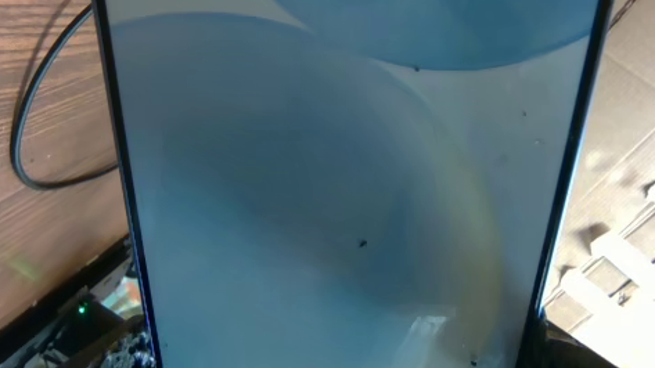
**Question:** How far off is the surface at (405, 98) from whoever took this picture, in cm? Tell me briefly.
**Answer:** The surface at (405, 98) lies at roughly 6.9 centimetres from the camera.

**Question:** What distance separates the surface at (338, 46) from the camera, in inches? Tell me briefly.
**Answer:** The range from the camera to the surface at (338, 46) is 2.6 inches.

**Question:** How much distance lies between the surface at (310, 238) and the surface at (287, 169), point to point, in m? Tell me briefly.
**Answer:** The estimated distance from the surface at (287, 169) to the surface at (310, 238) is 0.013 metres.

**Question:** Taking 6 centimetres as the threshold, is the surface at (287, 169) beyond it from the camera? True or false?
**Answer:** true

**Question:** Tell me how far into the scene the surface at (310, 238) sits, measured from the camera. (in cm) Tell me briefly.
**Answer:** The surface at (310, 238) has a depth from the camera of 7.8 centimetres.

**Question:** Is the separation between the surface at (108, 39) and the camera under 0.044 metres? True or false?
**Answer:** false

